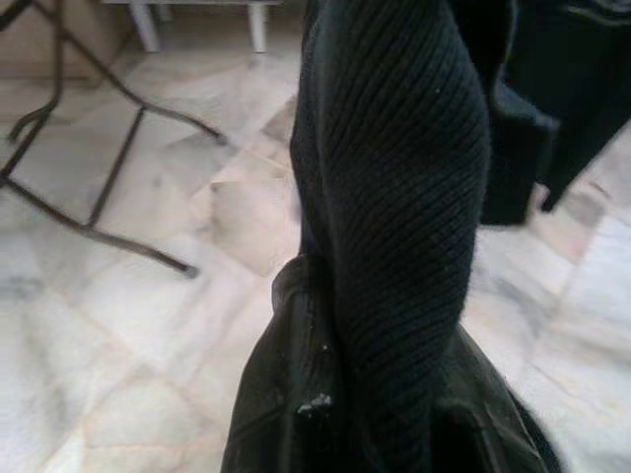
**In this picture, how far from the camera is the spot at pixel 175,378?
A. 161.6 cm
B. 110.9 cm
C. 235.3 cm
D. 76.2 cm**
D

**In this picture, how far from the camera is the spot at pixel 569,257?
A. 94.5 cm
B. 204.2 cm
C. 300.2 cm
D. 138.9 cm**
A

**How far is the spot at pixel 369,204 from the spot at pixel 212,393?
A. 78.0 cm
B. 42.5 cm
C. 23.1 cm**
A

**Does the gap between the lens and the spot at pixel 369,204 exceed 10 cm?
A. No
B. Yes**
A

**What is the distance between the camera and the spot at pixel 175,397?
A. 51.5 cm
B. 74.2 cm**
B

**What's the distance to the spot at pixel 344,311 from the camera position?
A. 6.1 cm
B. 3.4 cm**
A

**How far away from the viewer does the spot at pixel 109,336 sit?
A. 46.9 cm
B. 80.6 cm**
B

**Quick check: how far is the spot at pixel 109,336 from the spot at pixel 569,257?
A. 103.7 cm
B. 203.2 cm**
A

